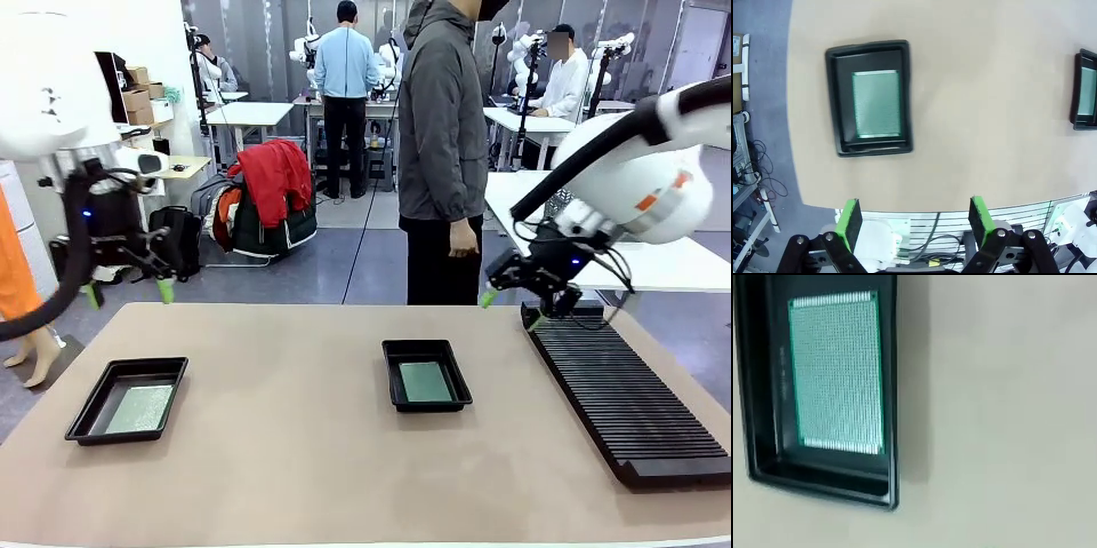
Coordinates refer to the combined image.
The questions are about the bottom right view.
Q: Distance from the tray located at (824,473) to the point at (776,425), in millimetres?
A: roughly 61 mm
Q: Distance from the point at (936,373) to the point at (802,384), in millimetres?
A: roughly 114 mm
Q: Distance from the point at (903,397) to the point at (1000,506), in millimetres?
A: roughly 103 mm
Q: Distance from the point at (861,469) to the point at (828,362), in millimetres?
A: roughly 87 mm
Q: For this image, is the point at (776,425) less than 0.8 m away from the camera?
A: yes
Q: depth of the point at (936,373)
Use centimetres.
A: roughly 30.1 cm
